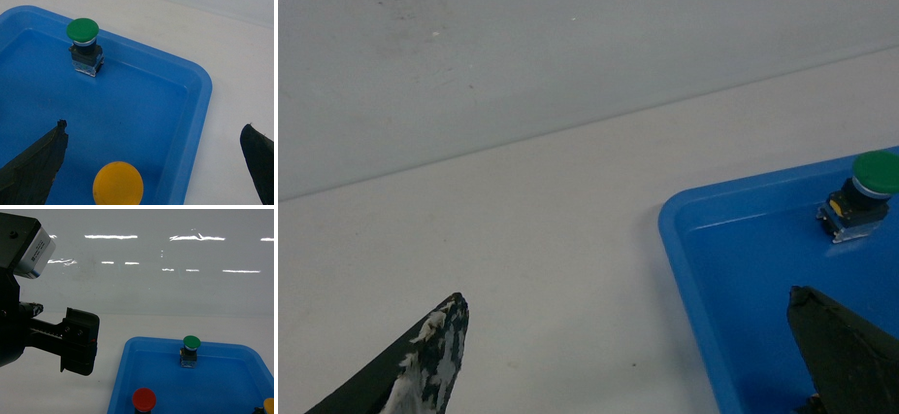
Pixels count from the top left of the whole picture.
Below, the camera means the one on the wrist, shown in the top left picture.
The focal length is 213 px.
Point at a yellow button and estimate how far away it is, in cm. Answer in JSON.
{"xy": [118, 184], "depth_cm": 15.7}
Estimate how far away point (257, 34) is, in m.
0.39
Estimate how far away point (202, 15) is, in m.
0.41
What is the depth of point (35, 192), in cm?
7.8
